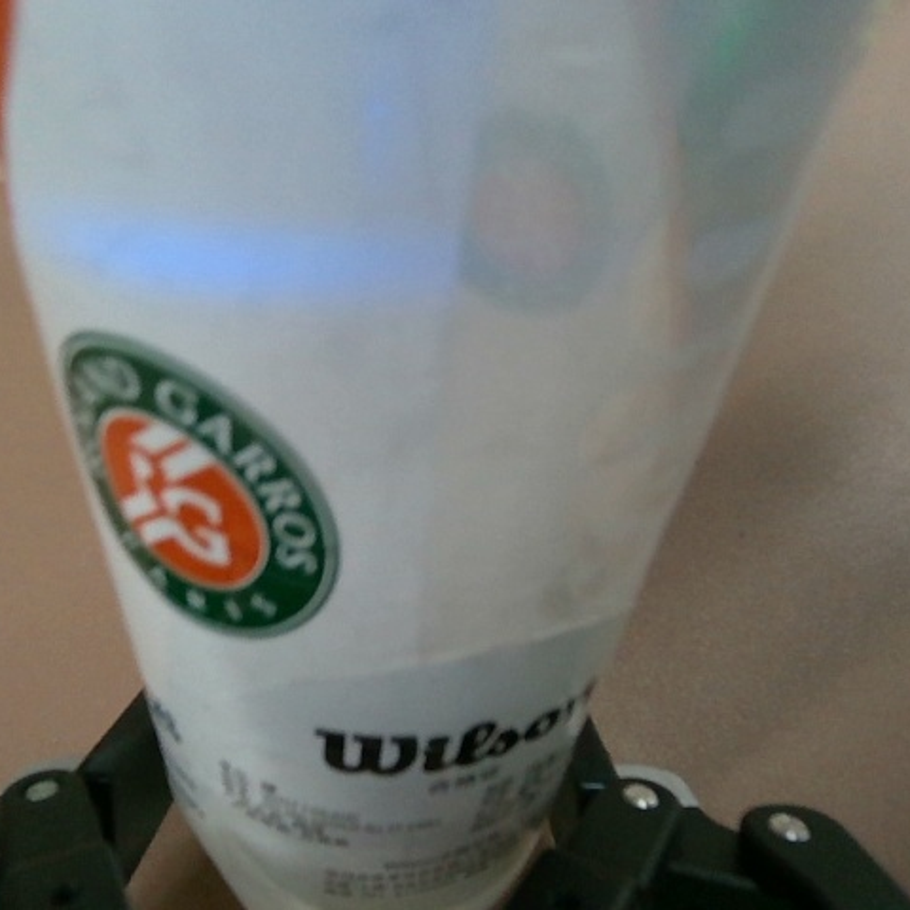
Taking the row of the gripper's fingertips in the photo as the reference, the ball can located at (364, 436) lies above it.
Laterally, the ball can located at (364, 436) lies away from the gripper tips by 0.3 inches right.
